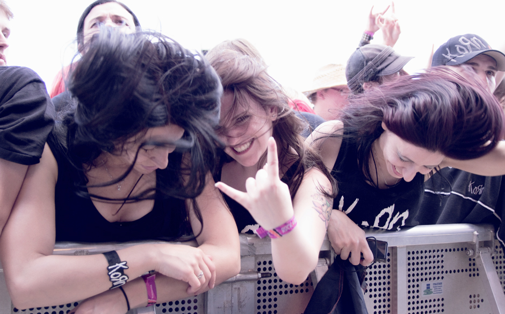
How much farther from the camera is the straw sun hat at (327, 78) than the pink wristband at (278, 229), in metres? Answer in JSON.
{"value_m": 1.37}
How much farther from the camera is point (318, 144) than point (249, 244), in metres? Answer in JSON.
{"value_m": 0.19}
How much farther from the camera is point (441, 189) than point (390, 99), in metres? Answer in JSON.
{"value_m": 0.27}
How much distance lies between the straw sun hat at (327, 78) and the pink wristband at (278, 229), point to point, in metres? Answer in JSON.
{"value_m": 1.51}
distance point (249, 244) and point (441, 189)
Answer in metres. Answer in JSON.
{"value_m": 0.74}
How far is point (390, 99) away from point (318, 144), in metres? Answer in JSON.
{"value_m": 0.24}
